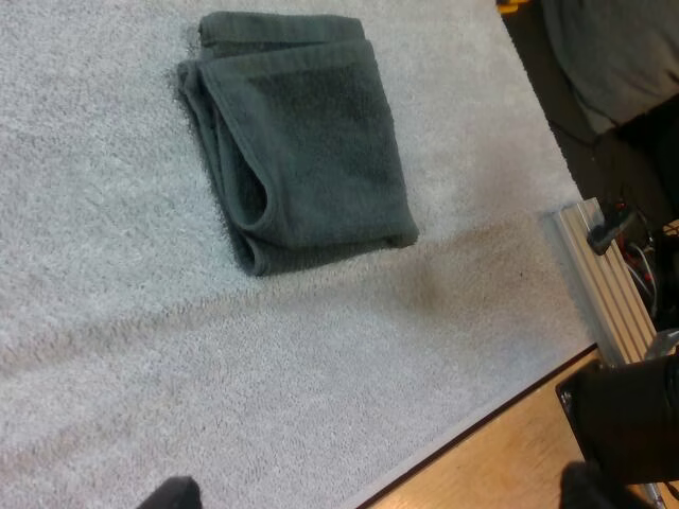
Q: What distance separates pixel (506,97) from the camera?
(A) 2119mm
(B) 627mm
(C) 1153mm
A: (B) 627mm
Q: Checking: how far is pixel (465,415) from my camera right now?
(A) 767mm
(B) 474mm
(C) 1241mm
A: (B) 474mm
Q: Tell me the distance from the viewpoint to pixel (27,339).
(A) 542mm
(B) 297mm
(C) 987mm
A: (B) 297mm
